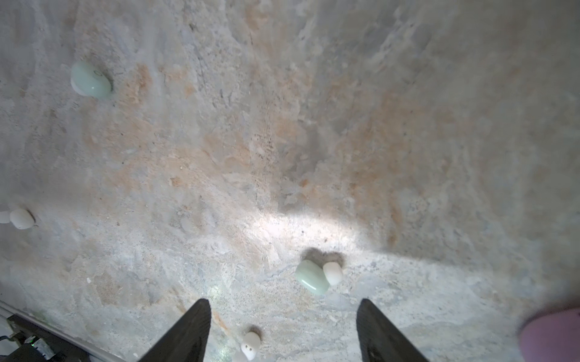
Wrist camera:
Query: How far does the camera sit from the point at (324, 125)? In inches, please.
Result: Around 4.0 in.
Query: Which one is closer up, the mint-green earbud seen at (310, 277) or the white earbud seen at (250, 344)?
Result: The mint-green earbud.
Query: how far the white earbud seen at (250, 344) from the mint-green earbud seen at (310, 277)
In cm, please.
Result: Around 8.4 cm.
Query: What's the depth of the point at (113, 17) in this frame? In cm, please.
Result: Around 11.9 cm.
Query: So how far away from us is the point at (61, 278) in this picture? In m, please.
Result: Around 0.262 m.
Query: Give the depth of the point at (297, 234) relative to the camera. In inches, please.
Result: Around 5.0 in.
